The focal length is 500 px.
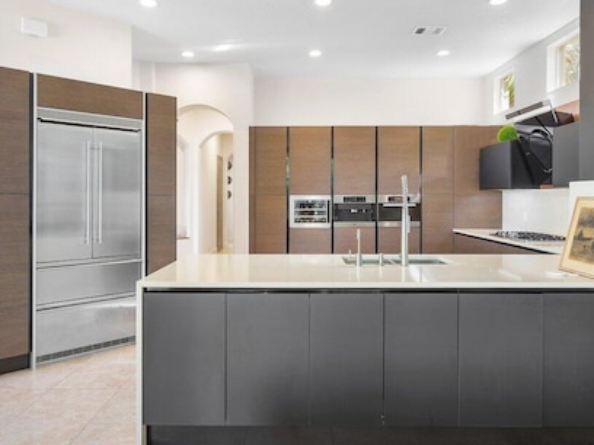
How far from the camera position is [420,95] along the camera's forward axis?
22.2 ft

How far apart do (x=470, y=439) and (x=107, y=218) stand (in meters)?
3.14

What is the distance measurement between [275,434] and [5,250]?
7.95 ft

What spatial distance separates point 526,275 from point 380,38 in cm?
331

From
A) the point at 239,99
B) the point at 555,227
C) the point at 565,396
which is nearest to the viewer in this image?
the point at 565,396

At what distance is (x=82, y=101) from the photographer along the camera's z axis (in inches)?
159

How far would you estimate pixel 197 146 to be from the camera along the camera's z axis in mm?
9093

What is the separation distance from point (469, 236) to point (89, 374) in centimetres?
397

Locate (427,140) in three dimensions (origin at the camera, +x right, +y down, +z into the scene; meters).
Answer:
(1.64, -1.03, 6.17)

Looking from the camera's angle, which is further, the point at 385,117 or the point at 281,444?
the point at 385,117

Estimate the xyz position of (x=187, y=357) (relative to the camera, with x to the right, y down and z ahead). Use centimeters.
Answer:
(-53, 65, 252)

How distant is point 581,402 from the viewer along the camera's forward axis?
7.93 ft

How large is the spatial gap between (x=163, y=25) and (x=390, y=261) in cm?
324

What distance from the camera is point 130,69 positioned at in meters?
4.87

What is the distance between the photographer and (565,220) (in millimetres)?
4875

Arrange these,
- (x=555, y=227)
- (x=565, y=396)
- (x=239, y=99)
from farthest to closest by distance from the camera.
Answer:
1. (x=239, y=99)
2. (x=555, y=227)
3. (x=565, y=396)

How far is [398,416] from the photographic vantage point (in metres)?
2.48

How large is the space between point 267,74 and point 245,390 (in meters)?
5.07

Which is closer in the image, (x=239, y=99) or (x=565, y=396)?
(x=565, y=396)

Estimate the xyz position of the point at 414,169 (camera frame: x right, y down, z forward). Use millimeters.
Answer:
(1474, -669, 6206)

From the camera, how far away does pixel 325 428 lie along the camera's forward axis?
2578 mm

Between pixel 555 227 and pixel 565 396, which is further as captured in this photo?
pixel 555 227

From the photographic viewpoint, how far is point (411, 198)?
6.20 meters
